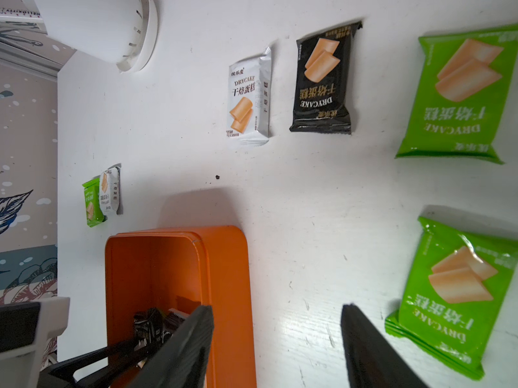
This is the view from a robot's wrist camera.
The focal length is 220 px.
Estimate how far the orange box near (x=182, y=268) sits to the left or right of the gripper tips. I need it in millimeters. Left by 121 millimeters.
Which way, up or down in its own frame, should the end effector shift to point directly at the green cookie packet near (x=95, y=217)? Down.
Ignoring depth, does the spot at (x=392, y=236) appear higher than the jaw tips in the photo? Yes.
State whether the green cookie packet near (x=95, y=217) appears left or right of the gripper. Left.
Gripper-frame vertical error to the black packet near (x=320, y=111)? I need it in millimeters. Up by 64 millimeters.
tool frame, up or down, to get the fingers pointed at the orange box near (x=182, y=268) Down.
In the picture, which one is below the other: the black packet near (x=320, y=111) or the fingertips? The fingertips.
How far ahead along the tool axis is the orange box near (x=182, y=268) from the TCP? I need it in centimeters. 14.7 centimeters.
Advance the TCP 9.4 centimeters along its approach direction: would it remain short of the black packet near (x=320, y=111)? Yes.
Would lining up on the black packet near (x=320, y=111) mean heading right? Yes.
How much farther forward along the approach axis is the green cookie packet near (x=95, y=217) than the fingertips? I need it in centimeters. 27.0 centimeters.
